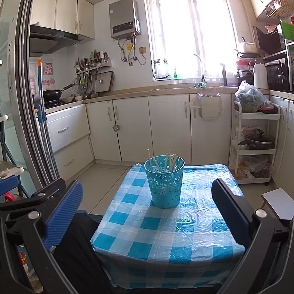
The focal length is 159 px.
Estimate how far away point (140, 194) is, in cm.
60.8
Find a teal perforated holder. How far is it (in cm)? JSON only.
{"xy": [165, 181], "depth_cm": 46.7}
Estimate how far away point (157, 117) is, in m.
1.426
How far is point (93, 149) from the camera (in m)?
1.778
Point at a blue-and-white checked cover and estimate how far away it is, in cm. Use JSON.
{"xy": [168, 232], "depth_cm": 40.6}
